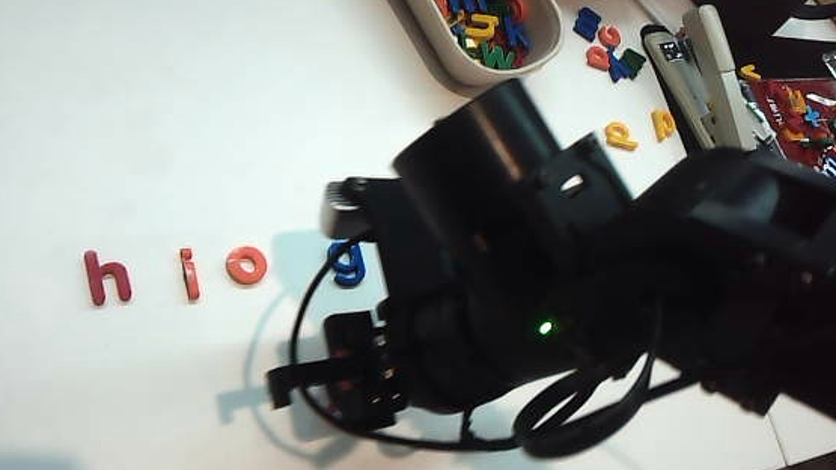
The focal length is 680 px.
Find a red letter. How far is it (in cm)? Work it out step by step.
Location: (243, 253)
Opposite edges: (226, 265), (265, 265)
Apparent size = 265 - 226 = 39 px
True size ~ 2.4 cm
Depth = focal length * true size / apparent size = 680 * 2.4 / 39 = 41.8 cm
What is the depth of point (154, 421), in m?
0.383
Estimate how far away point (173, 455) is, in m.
0.381
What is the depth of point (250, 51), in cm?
49.3
